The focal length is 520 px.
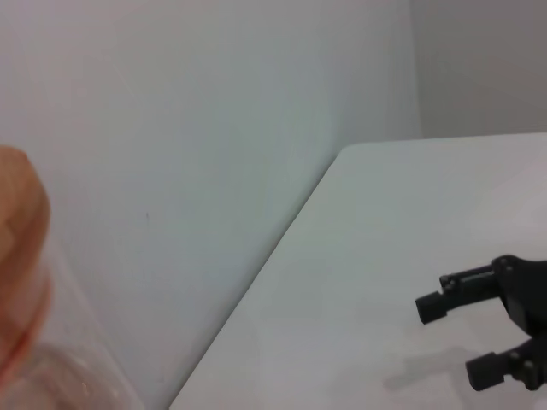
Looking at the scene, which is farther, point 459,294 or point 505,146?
point 505,146

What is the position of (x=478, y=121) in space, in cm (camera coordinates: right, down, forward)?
(45.1, -18.4, 112.5)

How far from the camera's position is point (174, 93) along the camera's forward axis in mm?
506

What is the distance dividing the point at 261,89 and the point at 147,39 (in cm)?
19.6

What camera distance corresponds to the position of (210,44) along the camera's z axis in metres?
0.55

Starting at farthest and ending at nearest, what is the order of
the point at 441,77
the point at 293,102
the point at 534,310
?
the point at 441,77 → the point at 293,102 → the point at 534,310

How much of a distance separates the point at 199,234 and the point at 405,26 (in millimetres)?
753

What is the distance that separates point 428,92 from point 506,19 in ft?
0.65

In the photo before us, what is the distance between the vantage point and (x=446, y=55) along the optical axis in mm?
1072

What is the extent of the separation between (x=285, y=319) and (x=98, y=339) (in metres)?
0.20

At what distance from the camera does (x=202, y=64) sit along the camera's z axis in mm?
539

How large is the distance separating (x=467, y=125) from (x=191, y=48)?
79.9 cm

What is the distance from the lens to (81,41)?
1.342 feet

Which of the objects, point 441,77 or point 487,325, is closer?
point 487,325

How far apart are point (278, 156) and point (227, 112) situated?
125 millimetres

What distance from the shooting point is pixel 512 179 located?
0.67 metres

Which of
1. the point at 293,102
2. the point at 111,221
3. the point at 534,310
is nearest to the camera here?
the point at 534,310

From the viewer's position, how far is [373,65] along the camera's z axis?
3.100 ft

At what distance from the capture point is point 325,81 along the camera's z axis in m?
0.79

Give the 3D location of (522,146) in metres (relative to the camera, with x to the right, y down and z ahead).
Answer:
(0.355, -0.085, 0.732)

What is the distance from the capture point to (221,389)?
507 mm

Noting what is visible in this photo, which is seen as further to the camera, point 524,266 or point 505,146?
point 505,146

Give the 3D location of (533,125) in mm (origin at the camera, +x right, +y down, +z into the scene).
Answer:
(554, -170, 1095)
